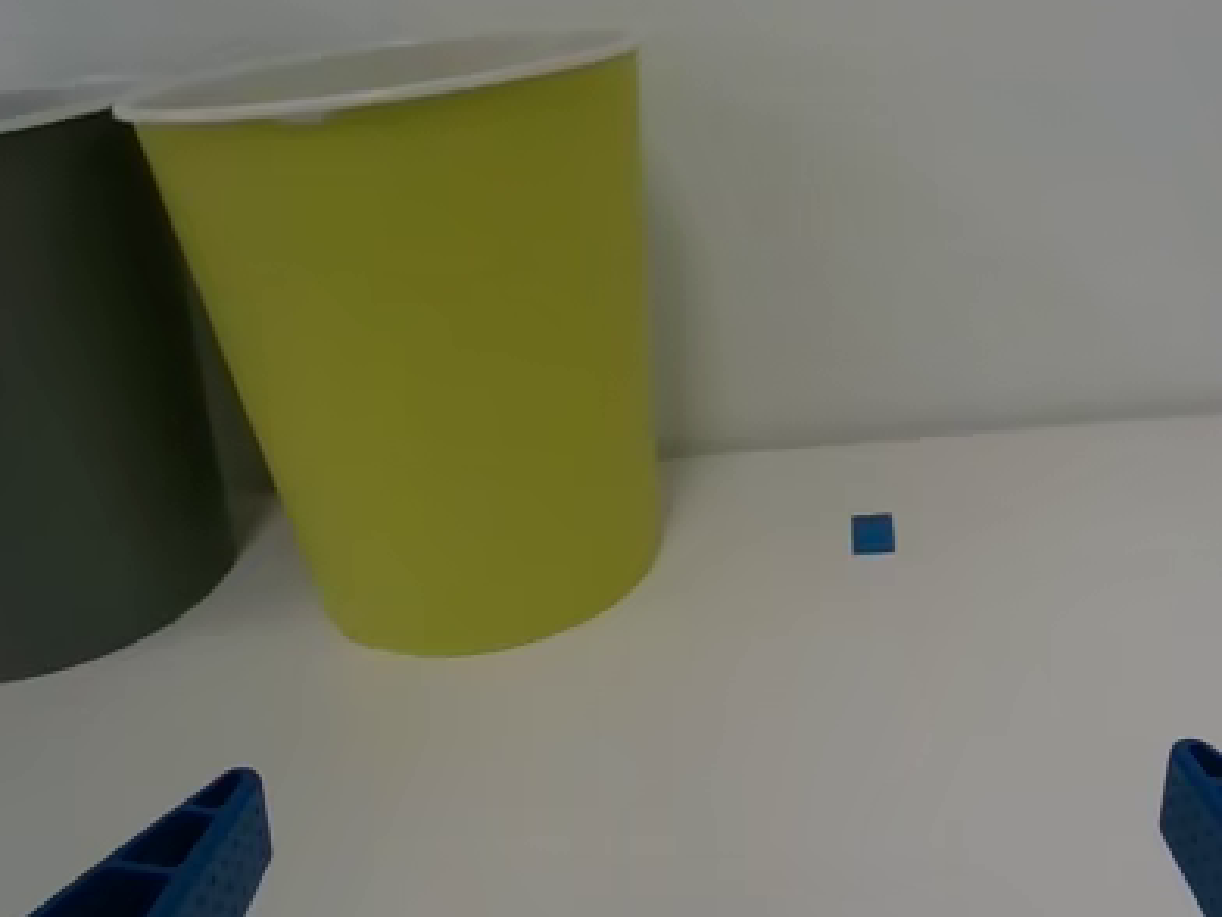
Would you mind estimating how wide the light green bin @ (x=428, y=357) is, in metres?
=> 0.175
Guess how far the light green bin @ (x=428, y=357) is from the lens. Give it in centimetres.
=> 46.4
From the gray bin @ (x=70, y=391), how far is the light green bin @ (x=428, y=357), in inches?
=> 7.3
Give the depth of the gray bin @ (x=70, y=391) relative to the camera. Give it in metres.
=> 0.530
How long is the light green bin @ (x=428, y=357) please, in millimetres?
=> 282
